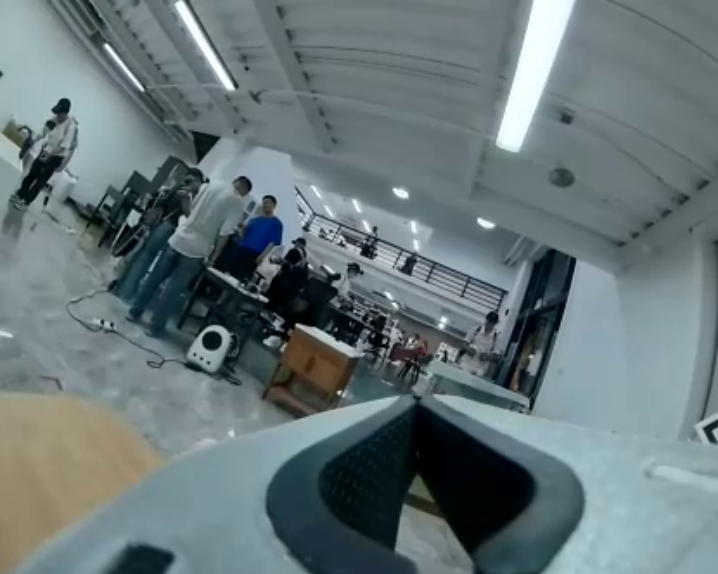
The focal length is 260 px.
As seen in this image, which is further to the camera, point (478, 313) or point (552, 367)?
point (478, 313)

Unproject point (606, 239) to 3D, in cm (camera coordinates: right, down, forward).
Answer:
(267.8, -48.3, 201.9)

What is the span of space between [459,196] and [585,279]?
2234 mm

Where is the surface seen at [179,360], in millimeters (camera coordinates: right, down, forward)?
(-1555, 639, 2084)

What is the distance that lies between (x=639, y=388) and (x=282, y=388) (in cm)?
311.1

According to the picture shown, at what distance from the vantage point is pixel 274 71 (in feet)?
7.643

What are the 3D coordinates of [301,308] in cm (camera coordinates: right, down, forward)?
(-73.6, 28.0, 339.9)

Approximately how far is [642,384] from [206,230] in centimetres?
389.6

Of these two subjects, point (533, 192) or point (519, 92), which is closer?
point (519, 92)

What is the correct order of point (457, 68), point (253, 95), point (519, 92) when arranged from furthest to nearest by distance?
1. point (253, 95)
2. point (457, 68)
3. point (519, 92)

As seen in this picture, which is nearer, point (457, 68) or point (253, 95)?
point (457, 68)

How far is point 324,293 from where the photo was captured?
353.4 cm

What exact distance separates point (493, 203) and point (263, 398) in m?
3.004

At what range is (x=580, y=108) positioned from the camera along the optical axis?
1088 millimetres

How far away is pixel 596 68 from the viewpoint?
2.620ft

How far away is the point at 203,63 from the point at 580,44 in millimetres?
4060

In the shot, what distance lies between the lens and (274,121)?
3340mm

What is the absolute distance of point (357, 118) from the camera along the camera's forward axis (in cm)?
248.7

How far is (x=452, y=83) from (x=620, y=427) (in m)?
3.066

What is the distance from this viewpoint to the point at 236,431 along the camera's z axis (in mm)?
1611

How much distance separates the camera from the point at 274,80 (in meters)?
2.482

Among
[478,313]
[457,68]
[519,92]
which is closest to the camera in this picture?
[519,92]

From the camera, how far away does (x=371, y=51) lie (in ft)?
5.262
